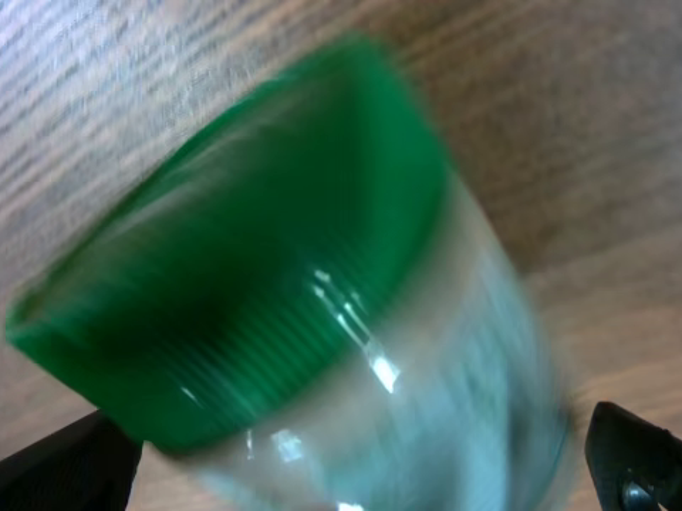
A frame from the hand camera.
[request] What distance is the point at (618, 439) from the camera at? Answer in a sentence.
[reply] Seen from the camera, the point at (618, 439) lies at a depth of 3.2 in.
[request] What distance is the point at (117, 47) from the camera at? Answer in a sentence.
[reply] Seen from the camera, the point at (117, 47) lies at a depth of 3.8 in.
[request] What distance is the point at (624, 196) from the camera at? Answer in a sentence.
[reply] Seen from the camera, the point at (624, 196) lies at a depth of 3.9 in.
